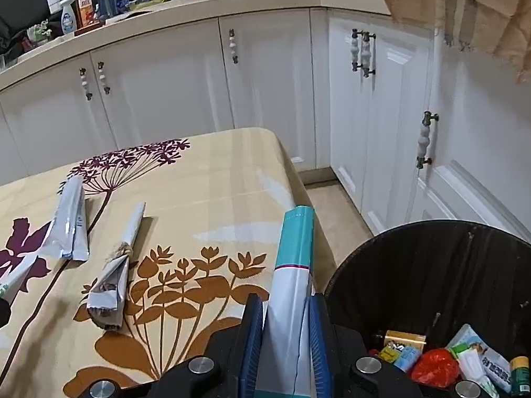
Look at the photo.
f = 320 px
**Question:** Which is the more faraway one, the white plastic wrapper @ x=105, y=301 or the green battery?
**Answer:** green battery

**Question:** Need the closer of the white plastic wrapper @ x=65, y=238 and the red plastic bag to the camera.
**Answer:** white plastic wrapper

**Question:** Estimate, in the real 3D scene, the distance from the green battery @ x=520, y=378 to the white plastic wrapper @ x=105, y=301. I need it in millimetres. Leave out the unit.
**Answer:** 388

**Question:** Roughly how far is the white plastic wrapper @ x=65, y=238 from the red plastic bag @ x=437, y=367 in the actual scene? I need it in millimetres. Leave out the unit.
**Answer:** 363

